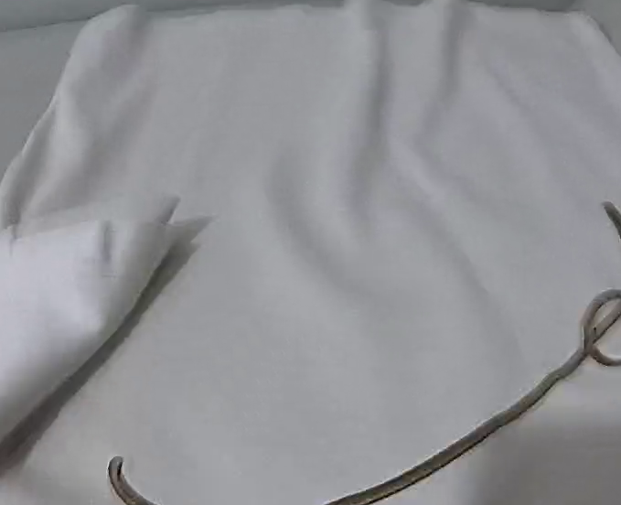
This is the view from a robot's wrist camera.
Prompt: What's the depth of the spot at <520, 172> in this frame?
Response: 34.2 cm.

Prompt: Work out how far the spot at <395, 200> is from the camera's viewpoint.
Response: 31.5 cm.

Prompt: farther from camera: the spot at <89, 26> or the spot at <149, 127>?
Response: The spot at <89, 26>.

